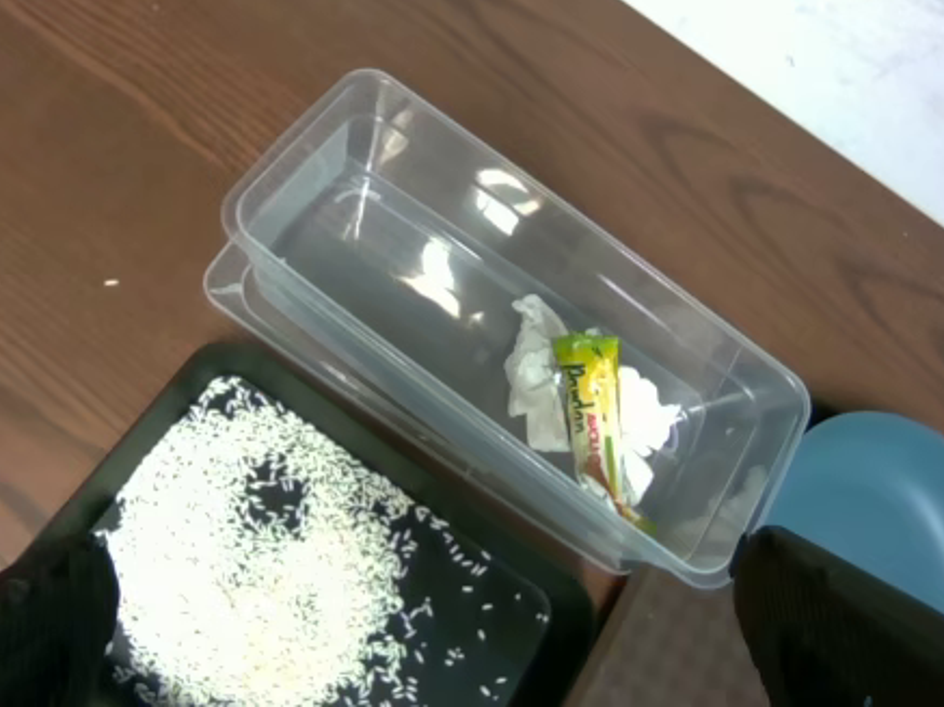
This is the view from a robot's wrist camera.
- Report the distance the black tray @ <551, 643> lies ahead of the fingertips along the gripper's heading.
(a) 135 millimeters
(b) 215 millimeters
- (b) 215 millimeters
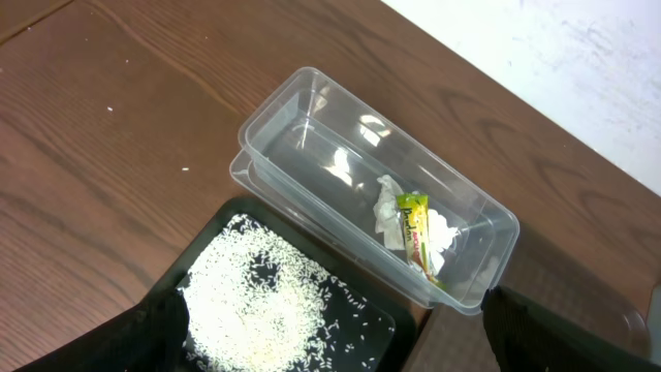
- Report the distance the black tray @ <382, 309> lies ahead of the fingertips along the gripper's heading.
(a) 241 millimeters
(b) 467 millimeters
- (a) 241 millimeters
